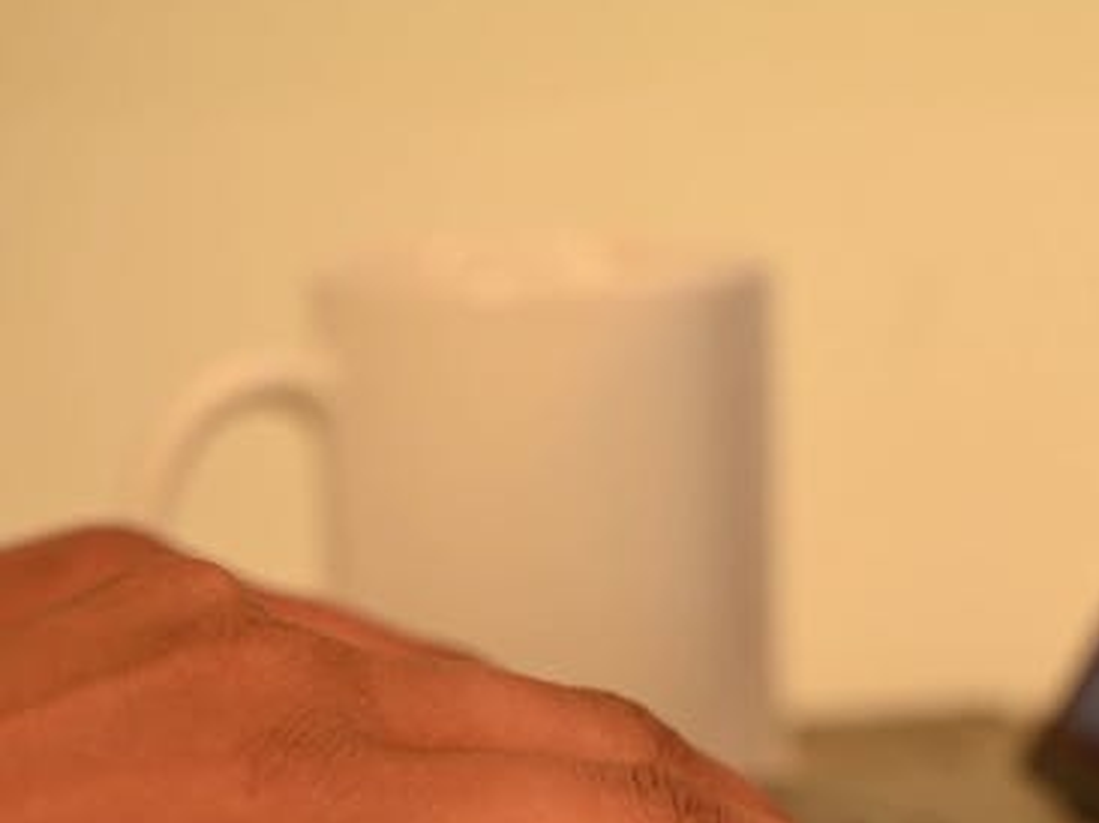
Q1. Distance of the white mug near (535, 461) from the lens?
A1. About 76.3 centimeters

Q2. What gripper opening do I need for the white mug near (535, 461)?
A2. About 7.4 centimeters

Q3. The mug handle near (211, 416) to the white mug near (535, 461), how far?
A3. About 6.2 centimeters

